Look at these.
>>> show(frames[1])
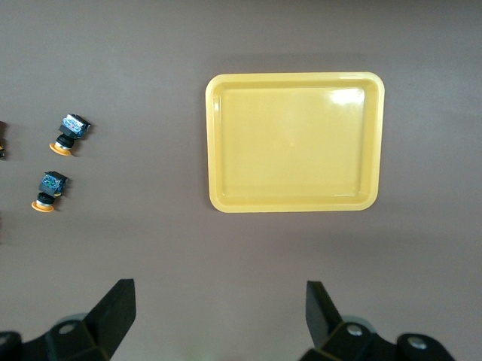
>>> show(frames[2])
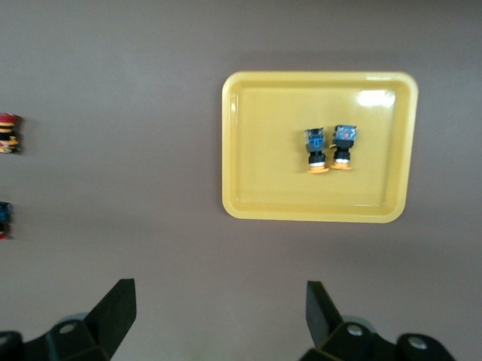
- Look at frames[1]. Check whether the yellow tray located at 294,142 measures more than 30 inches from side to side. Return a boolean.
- false
